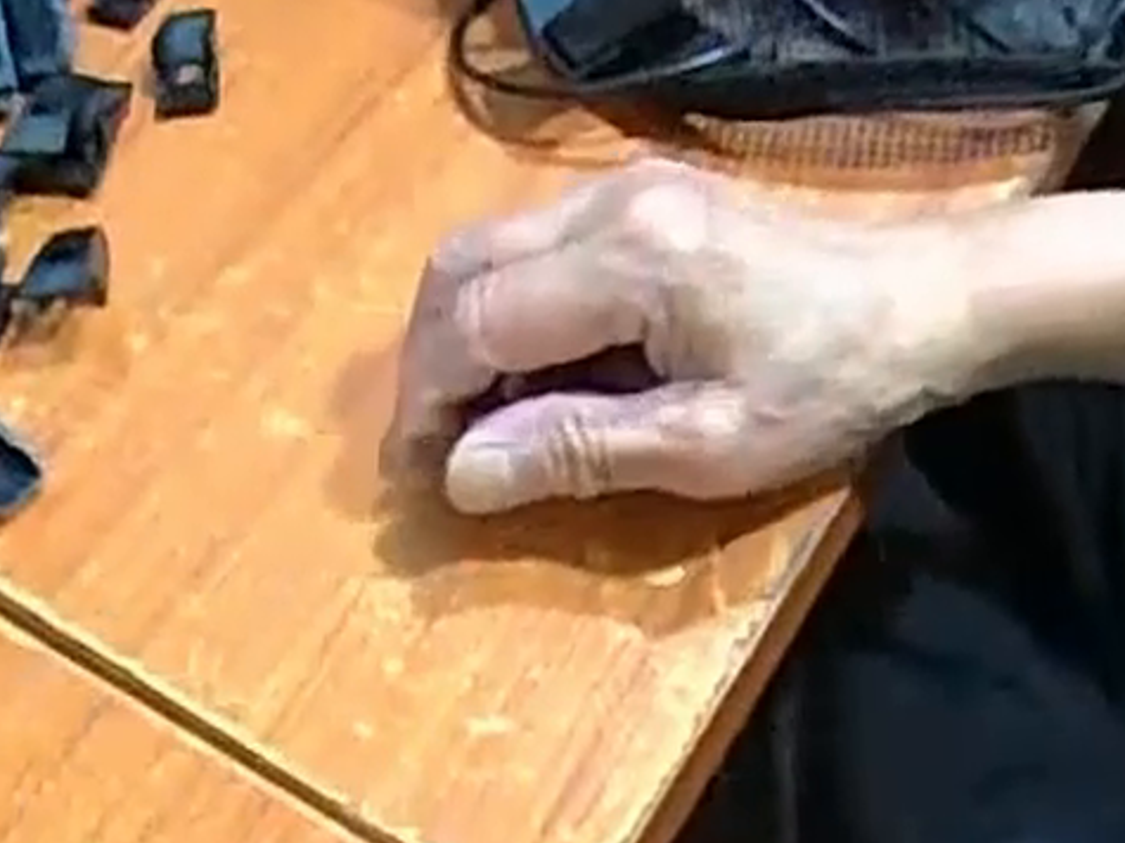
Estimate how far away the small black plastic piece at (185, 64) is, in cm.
52.6
